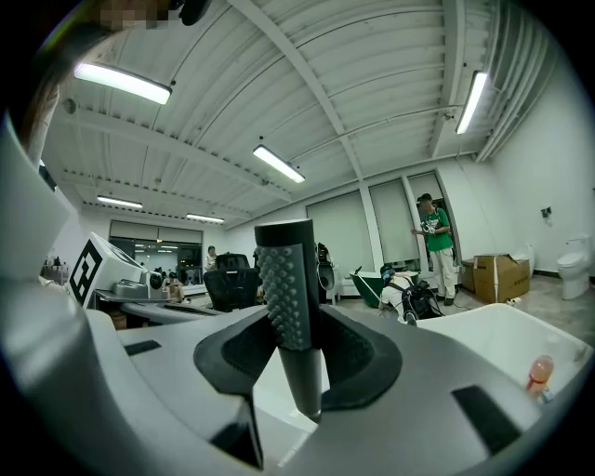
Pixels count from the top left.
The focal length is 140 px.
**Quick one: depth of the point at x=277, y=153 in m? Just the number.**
2.3

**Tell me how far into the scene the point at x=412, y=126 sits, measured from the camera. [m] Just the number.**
1.6

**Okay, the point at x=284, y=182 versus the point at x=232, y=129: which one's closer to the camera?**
point at x=232, y=129

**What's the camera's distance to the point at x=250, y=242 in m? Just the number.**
5.1

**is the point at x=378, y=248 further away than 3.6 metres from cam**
no

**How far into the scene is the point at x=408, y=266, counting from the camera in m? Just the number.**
2.7

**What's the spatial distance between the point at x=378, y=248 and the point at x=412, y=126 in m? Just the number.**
2.5

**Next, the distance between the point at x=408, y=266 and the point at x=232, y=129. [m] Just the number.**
4.2

